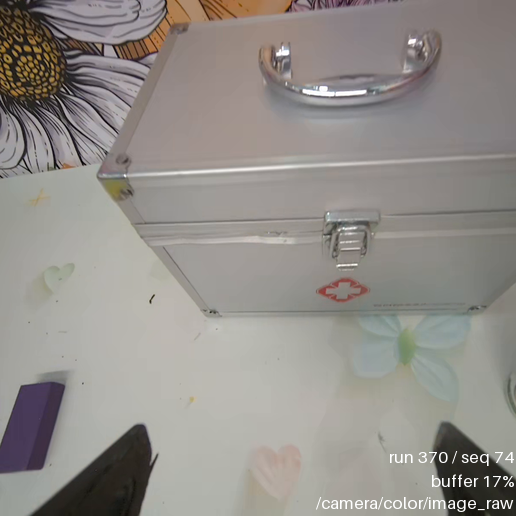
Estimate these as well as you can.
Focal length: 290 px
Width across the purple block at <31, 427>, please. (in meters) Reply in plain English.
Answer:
The width of the purple block at <31, 427> is 0.035m.
